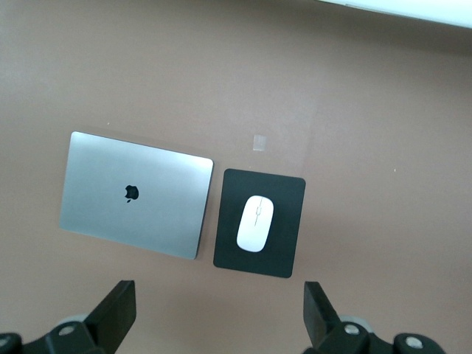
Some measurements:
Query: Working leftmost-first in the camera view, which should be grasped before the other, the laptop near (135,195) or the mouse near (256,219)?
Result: the laptop
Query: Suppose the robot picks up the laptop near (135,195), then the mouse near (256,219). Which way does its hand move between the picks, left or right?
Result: right
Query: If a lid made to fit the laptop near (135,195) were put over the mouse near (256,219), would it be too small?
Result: no
